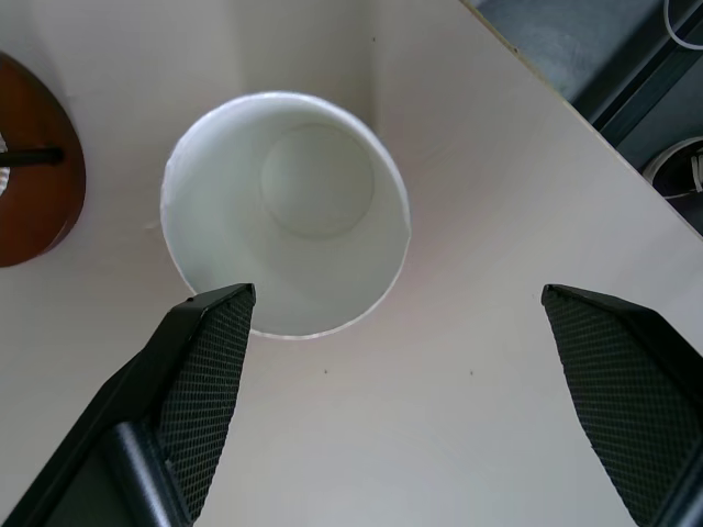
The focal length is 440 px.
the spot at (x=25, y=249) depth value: 0.23 meters
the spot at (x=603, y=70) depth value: 0.82 meters
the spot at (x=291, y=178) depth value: 0.21 meters
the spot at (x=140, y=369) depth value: 0.06 meters
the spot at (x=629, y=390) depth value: 0.07 meters
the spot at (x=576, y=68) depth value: 0.82 meters
